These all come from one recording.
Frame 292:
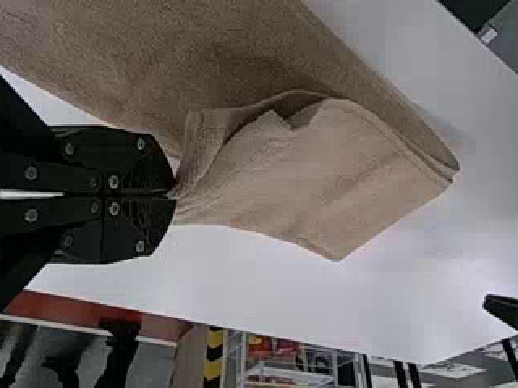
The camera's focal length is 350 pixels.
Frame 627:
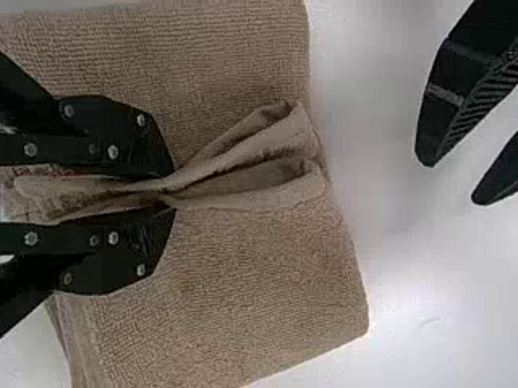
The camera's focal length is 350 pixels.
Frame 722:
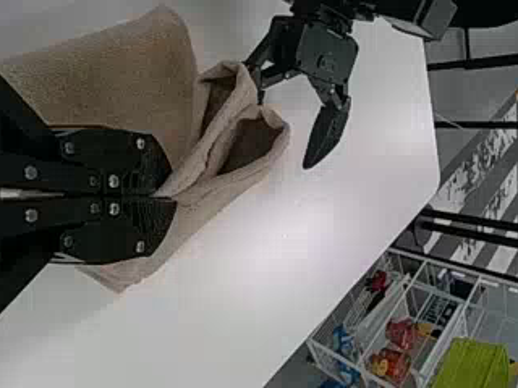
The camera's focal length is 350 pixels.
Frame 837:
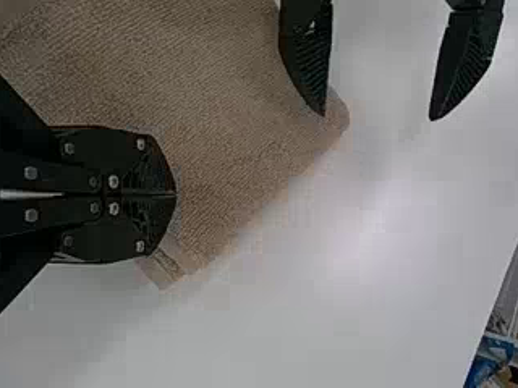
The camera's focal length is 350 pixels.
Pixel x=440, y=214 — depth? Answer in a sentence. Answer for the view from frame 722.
Looking through the camera, pixel x=440, y=214 is about 2040 millimeters away.

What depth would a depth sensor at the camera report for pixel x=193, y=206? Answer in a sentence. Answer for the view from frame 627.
Pixel x=193, y=206 lies at roughly 210 millimeters from the camera.

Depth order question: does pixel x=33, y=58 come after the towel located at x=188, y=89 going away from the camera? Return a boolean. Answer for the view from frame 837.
false

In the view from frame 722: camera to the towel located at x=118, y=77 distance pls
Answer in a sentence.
The camera sees the towel located at x=118, y=77 at a depth of 329 millimeters.

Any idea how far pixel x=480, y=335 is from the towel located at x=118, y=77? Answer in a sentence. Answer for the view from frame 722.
Pixel x=480, y=335 and the towel located at x=118, y=77 are 2175 millimeters apart.

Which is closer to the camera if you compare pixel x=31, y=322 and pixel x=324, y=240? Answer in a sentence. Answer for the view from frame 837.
Out of pixel x=31, y=322 and pixel x=324, y=240, closest to the camera is pixel x=31, y=322.

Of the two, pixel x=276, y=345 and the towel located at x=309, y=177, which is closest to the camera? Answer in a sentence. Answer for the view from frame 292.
Out of pixel x=276, y=345 and the towel located at x=309, y=177, closest to the camera is the towel located at x=309, y=177.

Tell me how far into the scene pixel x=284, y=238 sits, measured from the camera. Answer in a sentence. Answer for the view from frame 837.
The estimated depth of pixel x=284, y=238 from the camera is 280 millimeters.

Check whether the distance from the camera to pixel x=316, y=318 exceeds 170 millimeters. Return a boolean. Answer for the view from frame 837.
true

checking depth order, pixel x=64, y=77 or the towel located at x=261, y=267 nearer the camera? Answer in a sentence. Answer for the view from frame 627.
Pixel x=64, y=77 and the towel located at x=261, y=267 differ in depth, and the closer of them is pixel x=64, y=77.

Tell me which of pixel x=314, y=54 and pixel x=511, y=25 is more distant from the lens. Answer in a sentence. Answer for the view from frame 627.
Of pixel x=314, y=54 and pixel x=511, y=25, the one sitting further away is pixel x=314, y=54.

